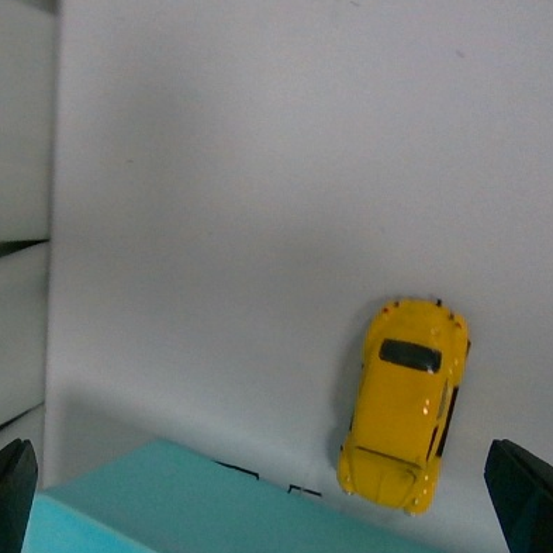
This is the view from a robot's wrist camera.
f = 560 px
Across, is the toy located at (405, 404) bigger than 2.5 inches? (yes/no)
no
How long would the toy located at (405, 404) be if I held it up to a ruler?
3.9 inches
